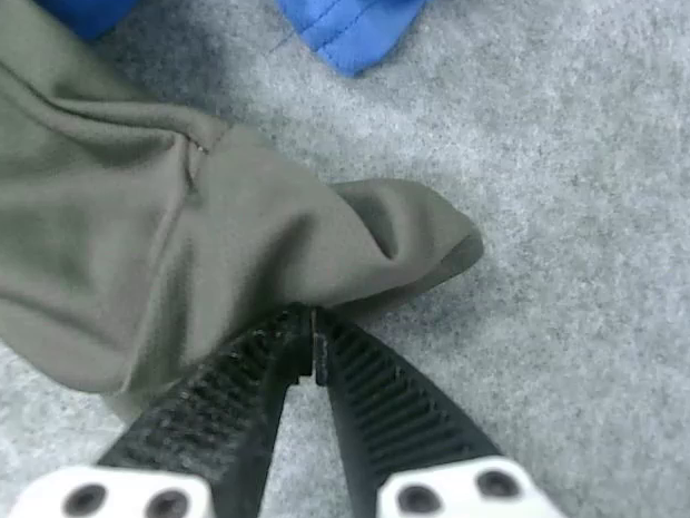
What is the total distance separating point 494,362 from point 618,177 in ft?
0.21

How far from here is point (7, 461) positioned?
13.4 cm

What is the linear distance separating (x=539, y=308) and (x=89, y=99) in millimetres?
132

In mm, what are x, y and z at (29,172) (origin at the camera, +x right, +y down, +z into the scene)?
(-81, -22, 129)

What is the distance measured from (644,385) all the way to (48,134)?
0.17 meters

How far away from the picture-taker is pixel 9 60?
123mm

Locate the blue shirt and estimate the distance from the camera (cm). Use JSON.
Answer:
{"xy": [351, 23], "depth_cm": 12.9}

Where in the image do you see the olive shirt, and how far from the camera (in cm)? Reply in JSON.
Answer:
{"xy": [157, 224], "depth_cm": 13.0}

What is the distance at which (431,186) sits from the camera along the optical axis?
5.64 inches

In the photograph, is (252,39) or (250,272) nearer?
(250,272)

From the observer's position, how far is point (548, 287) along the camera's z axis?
0.468 feet

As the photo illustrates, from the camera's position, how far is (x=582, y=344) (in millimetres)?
142

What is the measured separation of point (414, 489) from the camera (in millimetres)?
76

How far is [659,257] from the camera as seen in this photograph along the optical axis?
14.5 centimetres

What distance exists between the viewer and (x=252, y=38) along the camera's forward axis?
0.473ft

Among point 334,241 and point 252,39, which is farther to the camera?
point 252,39

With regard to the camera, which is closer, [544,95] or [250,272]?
[250,272]

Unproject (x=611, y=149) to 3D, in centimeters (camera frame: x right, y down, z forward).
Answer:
(7.7, -3.1, 14.7)

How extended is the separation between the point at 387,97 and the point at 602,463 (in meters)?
0.12
